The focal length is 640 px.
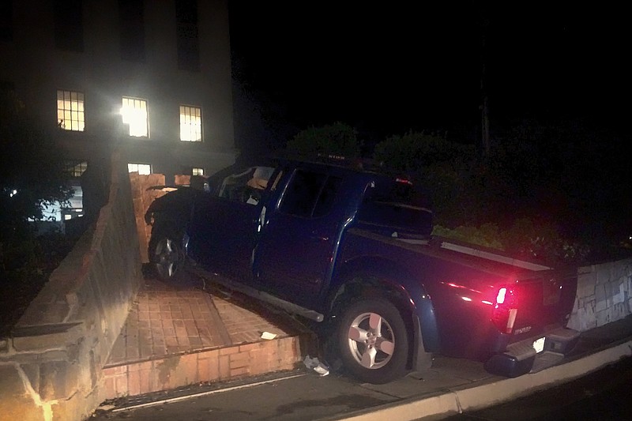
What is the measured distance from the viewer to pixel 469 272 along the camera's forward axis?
217 inches

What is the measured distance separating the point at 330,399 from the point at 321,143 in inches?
389

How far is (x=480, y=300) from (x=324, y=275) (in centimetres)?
170

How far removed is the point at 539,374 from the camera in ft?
21.8

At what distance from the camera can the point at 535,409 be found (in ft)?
19.5

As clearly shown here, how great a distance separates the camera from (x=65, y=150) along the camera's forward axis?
35.9 feet

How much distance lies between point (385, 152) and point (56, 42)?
11805mm

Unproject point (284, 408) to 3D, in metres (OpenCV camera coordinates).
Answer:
(-0.28, 1.70, 5.50)

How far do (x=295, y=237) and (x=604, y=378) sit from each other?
379 cm

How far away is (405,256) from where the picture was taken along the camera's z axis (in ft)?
19.6

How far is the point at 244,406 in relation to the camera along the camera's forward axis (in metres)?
5.52

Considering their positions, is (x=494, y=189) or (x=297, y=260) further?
(x=494, y=189)

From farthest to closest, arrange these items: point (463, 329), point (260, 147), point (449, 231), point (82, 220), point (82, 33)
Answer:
point (260, 147) > point (82, 33) > point (82, 220) > point (449, 231) > point (463, 329)

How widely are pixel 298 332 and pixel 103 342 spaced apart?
2270 mm

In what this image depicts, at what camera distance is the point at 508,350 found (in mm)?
5500

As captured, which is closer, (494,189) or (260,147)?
(494,189)

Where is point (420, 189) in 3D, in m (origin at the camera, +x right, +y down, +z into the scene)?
(1.22, -0.25, 7.43)

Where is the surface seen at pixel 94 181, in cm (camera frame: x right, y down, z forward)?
(-409, -54, 1179)

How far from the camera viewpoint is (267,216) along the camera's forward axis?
277 inches

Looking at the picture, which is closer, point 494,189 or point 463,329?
point 463,329

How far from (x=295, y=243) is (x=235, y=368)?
140cm

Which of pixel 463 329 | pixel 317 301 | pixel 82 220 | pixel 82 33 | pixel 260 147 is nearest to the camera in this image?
pixel 463 329

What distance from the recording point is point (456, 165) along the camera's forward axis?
12719 mm
